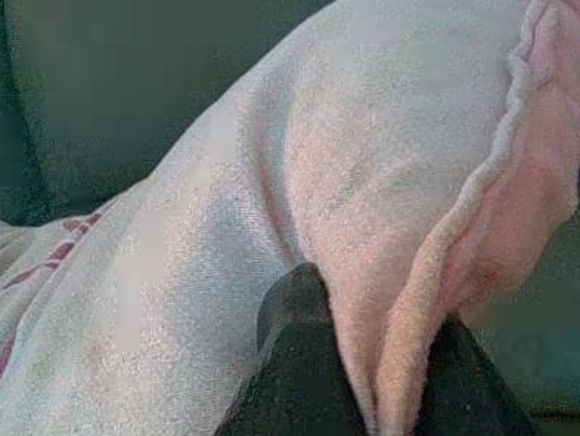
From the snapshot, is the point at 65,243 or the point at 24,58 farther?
the point at 24,58

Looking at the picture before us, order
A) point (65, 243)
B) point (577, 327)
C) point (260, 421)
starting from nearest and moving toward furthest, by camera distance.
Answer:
point (260, 421) < point (65, 243) < point (577, 327)

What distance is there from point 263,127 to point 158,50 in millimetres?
490

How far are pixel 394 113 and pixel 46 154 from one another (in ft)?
2.044

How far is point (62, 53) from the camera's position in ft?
2.002

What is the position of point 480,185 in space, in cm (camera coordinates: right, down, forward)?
(2.8, -0.5, 8.8)

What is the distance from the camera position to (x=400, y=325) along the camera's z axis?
6.9 cm

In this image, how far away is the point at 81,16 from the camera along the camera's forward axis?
59.5 cm

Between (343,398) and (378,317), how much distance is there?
0.012 m

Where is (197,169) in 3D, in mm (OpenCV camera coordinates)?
(-20, -10, 130)

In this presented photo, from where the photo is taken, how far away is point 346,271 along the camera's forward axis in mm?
82

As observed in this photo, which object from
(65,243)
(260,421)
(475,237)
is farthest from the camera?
(65,243)

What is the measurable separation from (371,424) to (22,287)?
144mm

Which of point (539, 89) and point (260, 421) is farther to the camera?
point (539, 89)

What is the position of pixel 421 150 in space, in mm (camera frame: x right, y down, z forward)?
(21, -11, 97)

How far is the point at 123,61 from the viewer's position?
595 millimetres

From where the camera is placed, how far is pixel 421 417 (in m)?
0.064

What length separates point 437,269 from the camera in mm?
73

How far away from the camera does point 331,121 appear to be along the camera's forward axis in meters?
0.116

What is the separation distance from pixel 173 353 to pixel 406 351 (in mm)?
43

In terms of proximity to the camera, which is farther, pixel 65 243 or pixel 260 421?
pixel 65 243

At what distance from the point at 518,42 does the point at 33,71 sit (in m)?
0.598

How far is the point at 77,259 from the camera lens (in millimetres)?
164
